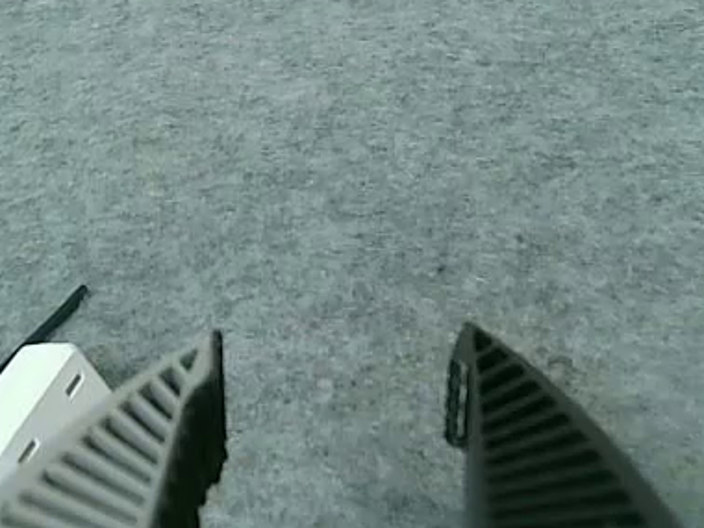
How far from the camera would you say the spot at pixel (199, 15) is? The depth is 41 centimetres.
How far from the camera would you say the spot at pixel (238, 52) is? The depth is 38 centimetres.
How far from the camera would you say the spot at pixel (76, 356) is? The depth is 23 centimetres.
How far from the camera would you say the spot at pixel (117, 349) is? The depth is 27 centimetres.
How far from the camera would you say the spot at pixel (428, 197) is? The depth is 30 centimetres.
